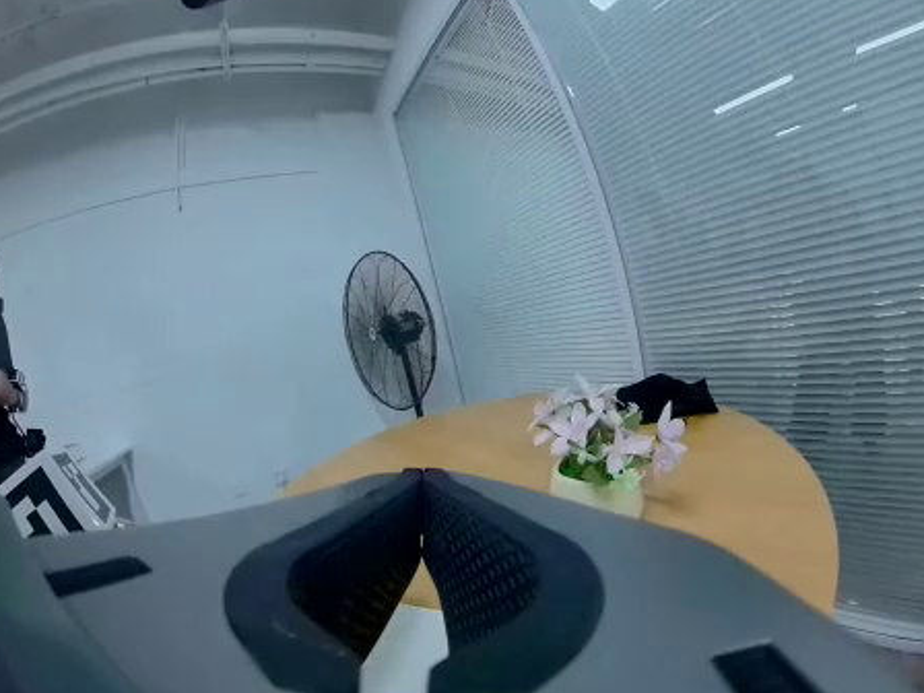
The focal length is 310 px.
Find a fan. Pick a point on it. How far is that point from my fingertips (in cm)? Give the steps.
Where the fingertips would meet: pixel (400, 461), depth ≈ 10.7 cm
Fan: pixel (386, 314), depth ≈ 155.4 cm
Forward = object depth - fingertip depth = 155.4 - 10.7 = 144.7 cm
Right of the fingertips ≈ -16.1 cm
Down from the fingertips ≈ -5.5 cm
Straight-line distance = √(forward² + right² + down²) = √(144.7² + (-16.1)² + (-5.5)²) = 145.7 cm
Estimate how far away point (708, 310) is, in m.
0.60
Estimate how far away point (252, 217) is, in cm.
168.0
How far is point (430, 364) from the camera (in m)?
1.55
